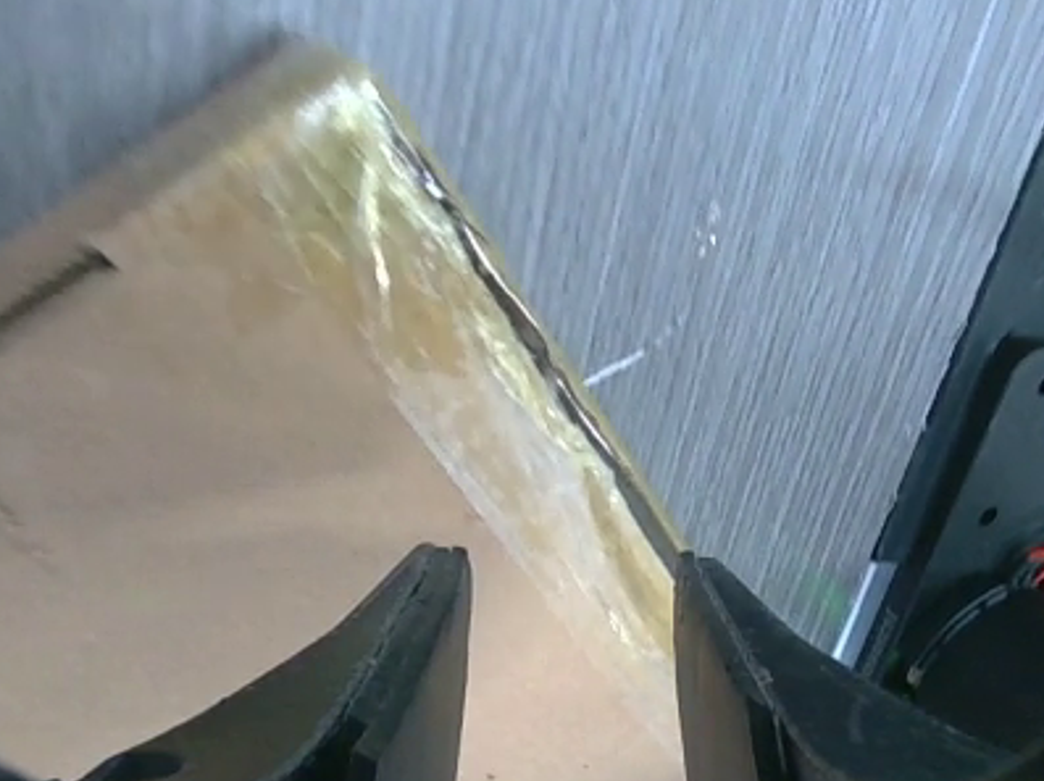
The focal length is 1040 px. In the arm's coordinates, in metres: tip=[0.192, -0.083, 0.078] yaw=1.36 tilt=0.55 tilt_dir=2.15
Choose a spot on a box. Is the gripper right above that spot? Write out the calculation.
Box: at (101, 479)
Where the gripper would land: (490, 466)
Error right in the picture ≈ -0.060 m
Error up in the picture ≈ 0.011 m
Picture right, in the arm's axes = (cos(yaw), sin(yaw)) = (cos(1.36), sin(1.36)) = (0.209, 0.978)
Picture up, in the arm's axes = (-sin(yaw), cos(yaw)) = (-0.978, 0.209)
Move = error right × picture right + error up × picture up = -0.060 × (0.209, 0.978) + 0.011 × (-0.978, 0.209) = (-0.023, -0.056) m
Goal = tip + move = (0.192, -0.083) + (-0.023, -0.056) = (0.169, -0.139) m
Distance to move = √((-0.023)² + (-0.056)²) = 0.061 m
Lined up (within 0.02 m)? 0.061 ≥ 0.02, so no
